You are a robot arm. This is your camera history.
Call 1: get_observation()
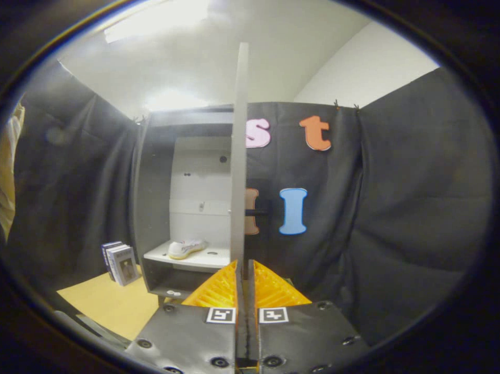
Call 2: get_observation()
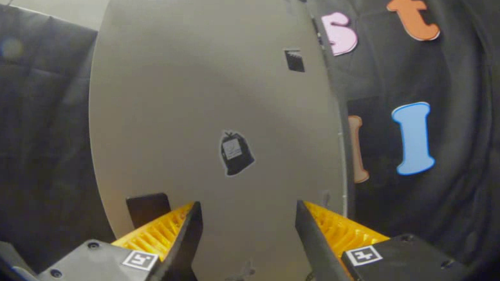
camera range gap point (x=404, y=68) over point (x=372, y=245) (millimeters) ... 533
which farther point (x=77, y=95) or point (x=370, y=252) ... point (x=77, y=95)
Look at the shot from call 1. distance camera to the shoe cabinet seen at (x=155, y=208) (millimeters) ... 644
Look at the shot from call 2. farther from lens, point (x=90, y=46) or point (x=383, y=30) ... point (x=90, y=46)
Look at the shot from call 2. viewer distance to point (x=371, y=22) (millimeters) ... 637
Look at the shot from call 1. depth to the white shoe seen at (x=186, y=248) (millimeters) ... 535
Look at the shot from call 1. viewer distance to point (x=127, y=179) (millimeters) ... 1045
